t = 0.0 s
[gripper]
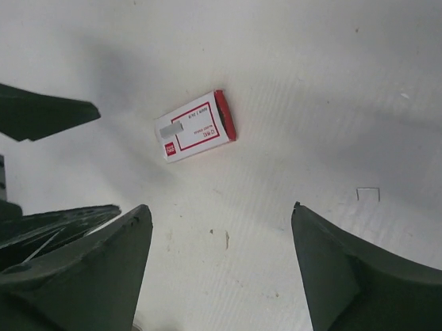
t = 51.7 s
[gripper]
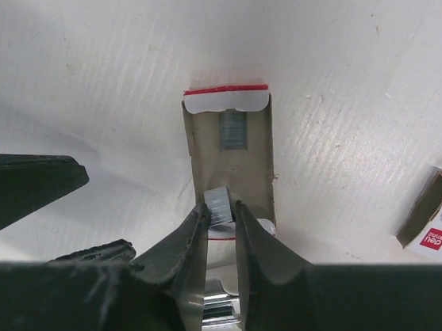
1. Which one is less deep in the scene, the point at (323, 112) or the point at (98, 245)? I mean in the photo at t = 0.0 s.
The point at (98, 245).
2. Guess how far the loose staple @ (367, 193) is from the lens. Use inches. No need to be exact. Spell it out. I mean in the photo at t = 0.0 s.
Seven inches.
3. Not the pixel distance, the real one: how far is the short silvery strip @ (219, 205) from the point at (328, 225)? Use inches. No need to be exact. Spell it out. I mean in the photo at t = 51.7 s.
Two inches.
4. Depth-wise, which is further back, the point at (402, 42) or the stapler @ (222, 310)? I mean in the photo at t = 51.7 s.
The stapler @ (222, 310).
